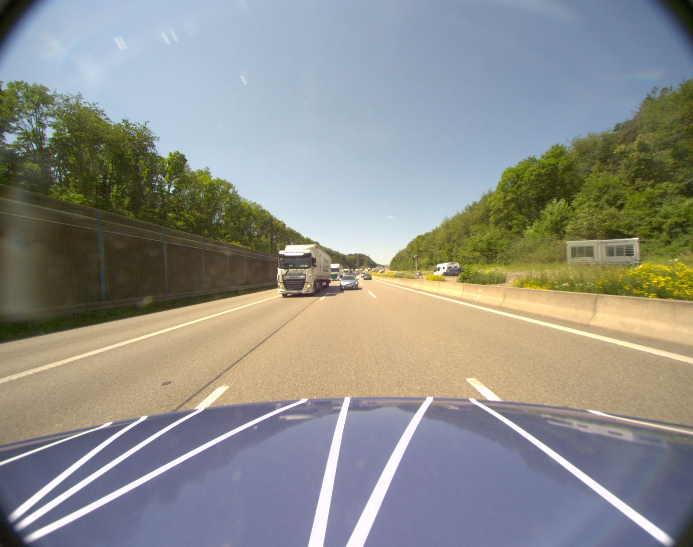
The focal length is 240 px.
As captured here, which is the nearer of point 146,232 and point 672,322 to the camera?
point 672,322

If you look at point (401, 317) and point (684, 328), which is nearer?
point (684, 328)

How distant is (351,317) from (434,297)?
7849 millimetres

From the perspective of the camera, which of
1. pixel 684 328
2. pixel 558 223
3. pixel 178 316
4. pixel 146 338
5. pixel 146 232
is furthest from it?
pixel 558 223

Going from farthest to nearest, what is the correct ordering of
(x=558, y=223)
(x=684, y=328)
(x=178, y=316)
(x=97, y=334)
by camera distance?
(x=558, y=223)
(x=178, y=316)
(x=97, y=334)
(x=684, y=328)

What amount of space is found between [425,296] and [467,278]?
2.84m

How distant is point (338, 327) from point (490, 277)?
975 cm

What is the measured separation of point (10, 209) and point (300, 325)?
10981mm

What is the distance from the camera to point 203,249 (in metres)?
19.7

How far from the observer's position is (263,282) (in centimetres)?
3225

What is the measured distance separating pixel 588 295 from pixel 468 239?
72.1 metres

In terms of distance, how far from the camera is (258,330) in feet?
24.9

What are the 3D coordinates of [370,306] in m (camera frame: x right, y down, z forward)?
(1.13, 1.49, 12.14)

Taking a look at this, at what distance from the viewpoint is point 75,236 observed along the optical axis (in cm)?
1044

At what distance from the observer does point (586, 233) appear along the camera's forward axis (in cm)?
3422

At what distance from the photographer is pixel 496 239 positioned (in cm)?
5592

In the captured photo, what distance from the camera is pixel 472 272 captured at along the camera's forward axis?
44.7 ft

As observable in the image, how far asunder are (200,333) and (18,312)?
23.3 ft

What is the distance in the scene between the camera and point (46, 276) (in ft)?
30.7

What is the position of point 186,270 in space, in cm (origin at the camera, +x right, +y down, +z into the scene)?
(-1153, -41, 1741)

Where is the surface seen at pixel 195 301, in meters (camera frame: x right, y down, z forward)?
(-10.36, 1.73, 16.55)

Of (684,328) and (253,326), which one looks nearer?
(684,328)

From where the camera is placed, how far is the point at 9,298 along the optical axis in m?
8.29
